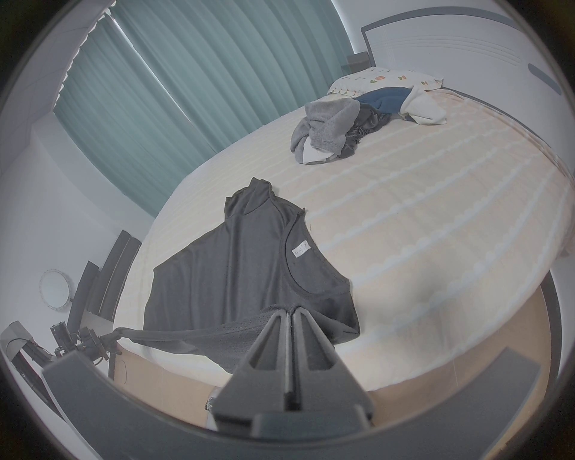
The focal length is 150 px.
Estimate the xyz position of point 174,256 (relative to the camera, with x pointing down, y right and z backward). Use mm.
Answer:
(97, -403, -477)

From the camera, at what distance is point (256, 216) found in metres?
0.388

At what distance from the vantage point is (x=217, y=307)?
0.277m

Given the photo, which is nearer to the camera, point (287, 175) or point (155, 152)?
point (287, 175)

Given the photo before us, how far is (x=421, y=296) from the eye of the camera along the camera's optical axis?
0.148 m

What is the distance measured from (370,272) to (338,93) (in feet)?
4.348

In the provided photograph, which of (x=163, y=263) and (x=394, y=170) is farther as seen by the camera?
(x=163, y=263)

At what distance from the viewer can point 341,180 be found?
334mm

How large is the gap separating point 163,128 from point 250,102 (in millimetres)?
981

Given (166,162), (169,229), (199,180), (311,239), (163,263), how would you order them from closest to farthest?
(311,239), (163,263), (169,229), (199,180), (166,162)

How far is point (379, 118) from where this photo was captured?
38.5 cm

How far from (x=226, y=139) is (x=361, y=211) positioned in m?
1.656

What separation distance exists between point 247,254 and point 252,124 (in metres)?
1.505

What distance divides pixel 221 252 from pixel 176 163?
1.863m

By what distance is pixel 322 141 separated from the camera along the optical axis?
0.356 m

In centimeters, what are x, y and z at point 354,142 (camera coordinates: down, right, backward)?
(-24.2, 18.7, -37.4)

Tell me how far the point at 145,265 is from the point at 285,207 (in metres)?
0.794

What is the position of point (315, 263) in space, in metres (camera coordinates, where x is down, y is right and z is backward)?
(0.055, 0.047, -0.248)

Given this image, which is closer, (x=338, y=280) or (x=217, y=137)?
(x=338, y=280)

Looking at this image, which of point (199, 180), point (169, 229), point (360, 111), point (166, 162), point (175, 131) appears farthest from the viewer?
point (166, 162)

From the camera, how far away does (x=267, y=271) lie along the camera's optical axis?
0.915 ft

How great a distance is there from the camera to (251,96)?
44.52 inches

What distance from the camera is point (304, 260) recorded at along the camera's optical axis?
261 mm
